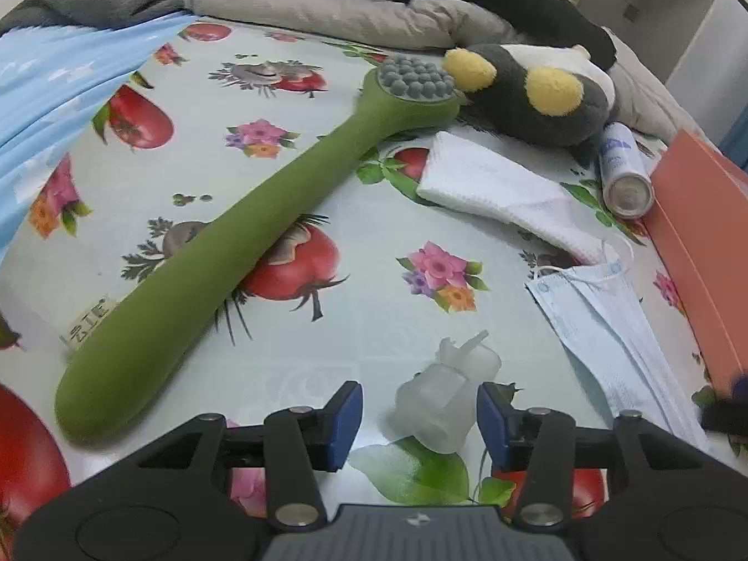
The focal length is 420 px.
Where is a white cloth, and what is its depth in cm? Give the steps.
Location: (465, 178)
Opposite edges: (426, 161), (576, 222)
Apparent size = sqrt((576 - 426)^2 + (222 - 161)^2) = 162 px
Actual size: about 13.3 cm
Distance = focal length * actual size / apparent size = 420 * 13.3 / 162 = 34.5 cm
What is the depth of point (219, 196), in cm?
23.9
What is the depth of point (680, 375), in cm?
27.4
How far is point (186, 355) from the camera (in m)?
0.165
